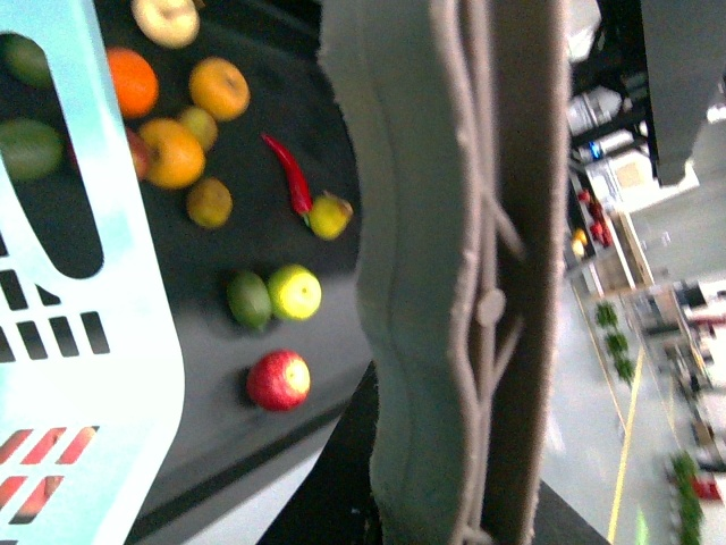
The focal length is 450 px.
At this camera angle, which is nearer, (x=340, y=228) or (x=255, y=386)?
(x=255, y=386)

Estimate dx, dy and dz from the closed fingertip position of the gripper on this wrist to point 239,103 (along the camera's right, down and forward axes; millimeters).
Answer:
(-187, -272, 552)

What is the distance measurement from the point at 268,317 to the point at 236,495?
21.5 cm

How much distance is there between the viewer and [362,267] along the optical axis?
2.77 inches

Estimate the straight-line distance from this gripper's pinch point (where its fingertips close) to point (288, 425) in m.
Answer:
0.55

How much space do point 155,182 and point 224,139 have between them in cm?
15.9

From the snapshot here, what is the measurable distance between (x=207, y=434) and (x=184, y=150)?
0.34 m

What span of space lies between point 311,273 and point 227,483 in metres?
0.33

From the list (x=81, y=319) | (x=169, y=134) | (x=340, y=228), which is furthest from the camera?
(x=340, y=228)

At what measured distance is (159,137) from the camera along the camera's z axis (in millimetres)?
524

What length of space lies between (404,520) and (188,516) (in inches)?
19.69

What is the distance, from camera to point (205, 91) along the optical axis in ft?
2.05

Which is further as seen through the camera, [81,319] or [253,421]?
[253,421]

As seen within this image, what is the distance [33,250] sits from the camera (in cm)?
22.7

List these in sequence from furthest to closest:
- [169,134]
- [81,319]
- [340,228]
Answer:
[340,228], [169,134], [81,319]

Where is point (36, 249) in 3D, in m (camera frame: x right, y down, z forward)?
(-0.164, -0.014, 0.225)

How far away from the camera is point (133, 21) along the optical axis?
60.3 cm

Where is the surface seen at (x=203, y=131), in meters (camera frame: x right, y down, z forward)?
(-0.212, -0.194, 0.601)

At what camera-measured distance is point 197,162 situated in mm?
557

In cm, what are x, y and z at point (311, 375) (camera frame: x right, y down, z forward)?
(-7.5, 14.4, 66.4)

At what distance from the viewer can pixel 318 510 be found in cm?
6.1

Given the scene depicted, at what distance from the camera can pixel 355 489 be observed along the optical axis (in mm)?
65

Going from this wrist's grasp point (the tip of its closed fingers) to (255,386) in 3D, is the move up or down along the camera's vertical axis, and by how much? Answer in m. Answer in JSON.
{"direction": "down", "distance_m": 0.112}

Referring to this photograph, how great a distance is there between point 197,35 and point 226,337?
471 mm

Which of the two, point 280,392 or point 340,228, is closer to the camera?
point 280,392

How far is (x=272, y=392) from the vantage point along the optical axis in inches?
21.49
